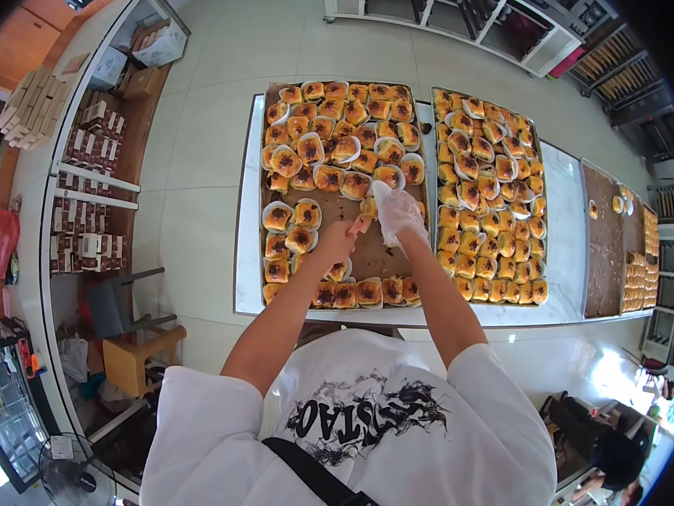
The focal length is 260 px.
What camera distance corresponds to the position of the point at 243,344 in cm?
34.3

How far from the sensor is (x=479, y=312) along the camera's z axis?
620 mm

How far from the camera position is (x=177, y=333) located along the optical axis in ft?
4.352

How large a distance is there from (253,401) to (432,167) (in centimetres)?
62.8

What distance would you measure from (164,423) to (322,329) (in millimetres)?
702

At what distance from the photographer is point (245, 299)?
598 millimetres

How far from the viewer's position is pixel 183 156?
141.7cm

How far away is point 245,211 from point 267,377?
0.410 metres

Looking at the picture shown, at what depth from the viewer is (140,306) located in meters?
1.396

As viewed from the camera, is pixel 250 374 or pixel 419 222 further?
pixel 419 222

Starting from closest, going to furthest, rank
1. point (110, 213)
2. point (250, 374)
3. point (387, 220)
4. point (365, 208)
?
point (250, 374) < point (387, 220) < point (365, 208) < point (110, 213)

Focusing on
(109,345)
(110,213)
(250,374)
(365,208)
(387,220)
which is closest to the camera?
(250,374)

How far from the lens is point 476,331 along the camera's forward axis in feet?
1.119

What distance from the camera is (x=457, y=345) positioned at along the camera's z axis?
1.096 ft

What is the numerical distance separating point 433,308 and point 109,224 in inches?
81.56

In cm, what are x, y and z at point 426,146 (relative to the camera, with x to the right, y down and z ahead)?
(24.3, -28.7, 62.4)

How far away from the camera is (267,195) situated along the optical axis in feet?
1.974

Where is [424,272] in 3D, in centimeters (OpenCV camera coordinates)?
(14.8, 3.2, 42.0)

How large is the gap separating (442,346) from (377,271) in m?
0.278

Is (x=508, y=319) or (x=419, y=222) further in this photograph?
(x=508, y=319)

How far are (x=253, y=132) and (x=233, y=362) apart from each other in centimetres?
55.5

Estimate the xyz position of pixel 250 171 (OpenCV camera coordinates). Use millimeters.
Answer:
(-214, -209, 605)
